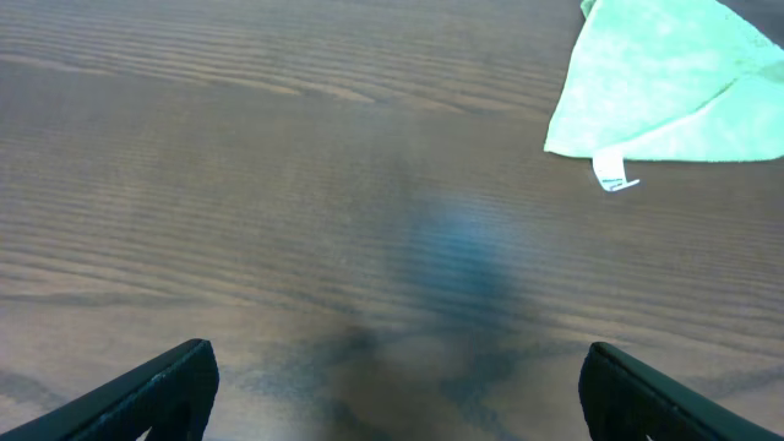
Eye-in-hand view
### Sharing only one half of the picture, right or left, which half would mostly leave out the small white tag at pixel <608, 158>?
Left.

### When the small white tag at pixel <608, 158> is dragged toward the photo's centre, which side of it leads, left or right?
Left.

